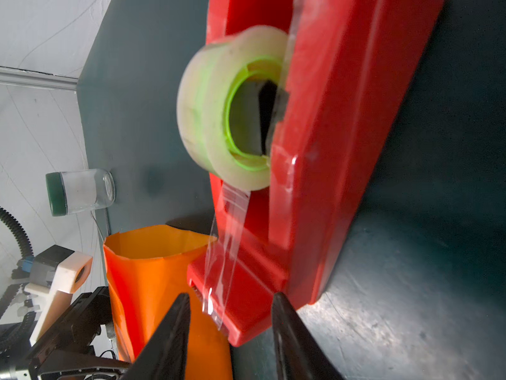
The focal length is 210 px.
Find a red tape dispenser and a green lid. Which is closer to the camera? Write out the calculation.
Red tape dispenser: pixel (326, 131), depth: about 6.6 cm
Green lid: pixel (57, 194), depth: about 41.7 cm
Comparison: 6.6 < 41.7
Closer to the camera: red tape dispenser
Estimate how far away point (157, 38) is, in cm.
26.1
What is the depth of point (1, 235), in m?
0.614
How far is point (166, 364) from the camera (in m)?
0.072
